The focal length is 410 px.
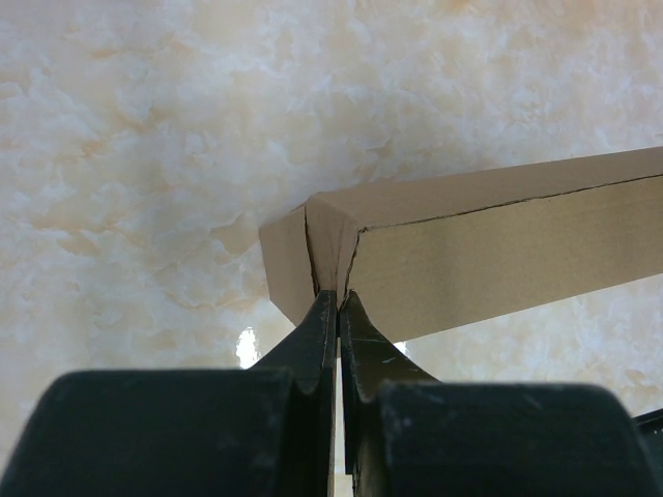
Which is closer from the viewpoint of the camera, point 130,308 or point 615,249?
point 615,249

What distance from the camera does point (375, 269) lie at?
0.160 meters

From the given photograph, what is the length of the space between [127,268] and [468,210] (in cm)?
25.3

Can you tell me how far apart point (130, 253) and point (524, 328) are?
0.363m

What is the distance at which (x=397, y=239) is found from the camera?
0.529 feet

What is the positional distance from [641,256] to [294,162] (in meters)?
0.247

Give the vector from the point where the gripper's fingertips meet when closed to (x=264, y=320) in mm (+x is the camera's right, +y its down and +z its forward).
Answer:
(-60, 39, 180)

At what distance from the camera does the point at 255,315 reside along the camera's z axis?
32.8 centimetres

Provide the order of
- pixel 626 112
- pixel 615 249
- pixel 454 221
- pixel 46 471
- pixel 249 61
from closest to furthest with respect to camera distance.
1. pixel 46 471
2. pixel 454 221
3. pixel 615 249
4. pixel 249 61
5. pixel 626 112

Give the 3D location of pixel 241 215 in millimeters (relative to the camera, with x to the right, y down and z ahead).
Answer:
(-77, -27, 327)

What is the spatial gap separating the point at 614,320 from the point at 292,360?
466 mm

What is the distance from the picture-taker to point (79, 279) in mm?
294

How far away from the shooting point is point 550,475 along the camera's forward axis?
1.14 inches

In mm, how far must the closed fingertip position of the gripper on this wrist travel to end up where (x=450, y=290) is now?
54

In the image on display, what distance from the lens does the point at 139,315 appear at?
0.998ft

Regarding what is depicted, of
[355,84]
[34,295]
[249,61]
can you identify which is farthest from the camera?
[355,84]

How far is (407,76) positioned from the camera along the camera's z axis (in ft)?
1.221

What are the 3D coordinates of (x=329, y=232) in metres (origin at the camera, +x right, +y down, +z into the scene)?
(-0.003, -0.007, 0.169)

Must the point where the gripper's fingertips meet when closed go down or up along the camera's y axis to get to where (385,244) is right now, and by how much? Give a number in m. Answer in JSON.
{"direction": "up", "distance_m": 0.021}

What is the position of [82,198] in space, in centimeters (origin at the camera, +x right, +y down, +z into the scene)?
(-18.8, -3.8, 29.6)

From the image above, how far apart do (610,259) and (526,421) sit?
0.207 metres

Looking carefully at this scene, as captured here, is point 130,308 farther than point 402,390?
Yes

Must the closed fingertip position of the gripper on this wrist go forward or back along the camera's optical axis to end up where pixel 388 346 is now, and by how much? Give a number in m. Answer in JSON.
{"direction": "back", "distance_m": 0.057}

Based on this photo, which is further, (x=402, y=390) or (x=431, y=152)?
(x=431, y=152)

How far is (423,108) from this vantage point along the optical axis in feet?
1.232

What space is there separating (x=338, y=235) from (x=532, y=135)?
1.100ft

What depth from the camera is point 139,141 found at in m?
0.308
